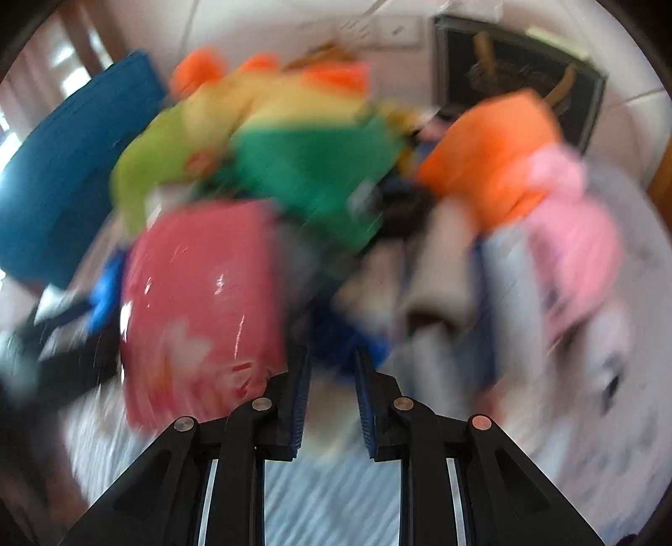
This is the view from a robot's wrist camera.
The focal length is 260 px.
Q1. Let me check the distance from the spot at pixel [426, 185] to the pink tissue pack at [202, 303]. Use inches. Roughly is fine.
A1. It's about 7 in.

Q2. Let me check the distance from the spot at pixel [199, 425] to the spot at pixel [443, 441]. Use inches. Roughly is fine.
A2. It's about 3 in.

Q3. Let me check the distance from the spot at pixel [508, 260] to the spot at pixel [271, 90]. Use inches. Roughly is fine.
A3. It's about 7 in.

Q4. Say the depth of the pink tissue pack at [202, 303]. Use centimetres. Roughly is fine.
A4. That's 10 cm.

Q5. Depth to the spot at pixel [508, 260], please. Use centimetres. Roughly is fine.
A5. It's roughly 12 cm from the lens.

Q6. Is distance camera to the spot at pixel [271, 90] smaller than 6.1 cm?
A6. No.

